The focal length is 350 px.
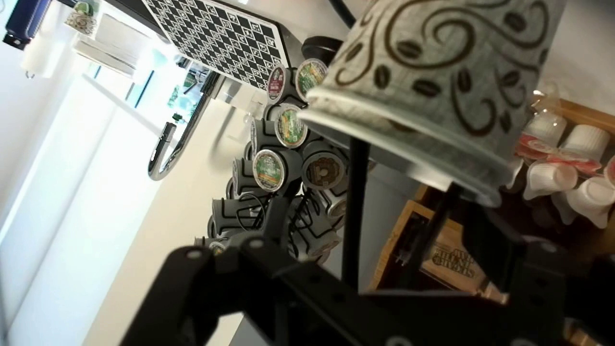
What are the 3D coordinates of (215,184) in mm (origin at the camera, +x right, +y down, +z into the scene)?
(-284, 30, 1055)

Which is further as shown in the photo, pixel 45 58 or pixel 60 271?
pixel 60 271

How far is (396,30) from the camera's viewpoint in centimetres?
11.6

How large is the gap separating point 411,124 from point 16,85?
2788mm

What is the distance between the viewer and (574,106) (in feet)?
0.955

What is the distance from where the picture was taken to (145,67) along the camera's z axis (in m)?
1.469

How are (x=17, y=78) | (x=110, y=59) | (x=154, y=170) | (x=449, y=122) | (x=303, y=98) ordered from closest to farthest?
(x=449, y=122), (x=303, y=98), (x=154, y=170), (x=110, y=59), (x=17, y=78)

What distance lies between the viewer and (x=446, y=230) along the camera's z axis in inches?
12.45

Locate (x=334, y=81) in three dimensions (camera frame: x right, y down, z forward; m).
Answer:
(0.008, -0.032, 0.121)

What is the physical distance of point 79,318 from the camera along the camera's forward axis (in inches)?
57.54

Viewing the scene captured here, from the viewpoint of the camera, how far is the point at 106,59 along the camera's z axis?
1.384m

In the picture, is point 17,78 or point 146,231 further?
point 17,78

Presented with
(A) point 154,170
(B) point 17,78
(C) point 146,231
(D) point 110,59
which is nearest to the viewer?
(A) point 154,170

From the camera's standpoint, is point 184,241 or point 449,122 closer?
point 449,122

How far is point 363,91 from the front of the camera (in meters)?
0.113

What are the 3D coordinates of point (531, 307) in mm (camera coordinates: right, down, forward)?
(51, 31, 81)

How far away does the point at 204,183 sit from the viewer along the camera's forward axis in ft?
3.593

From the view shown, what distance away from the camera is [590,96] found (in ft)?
0.891

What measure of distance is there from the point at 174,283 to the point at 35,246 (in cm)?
234.0

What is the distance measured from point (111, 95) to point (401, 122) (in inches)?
88.28

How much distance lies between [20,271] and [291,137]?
2.228 meters

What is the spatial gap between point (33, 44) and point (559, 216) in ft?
5.476

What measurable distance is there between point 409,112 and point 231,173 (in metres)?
0.949
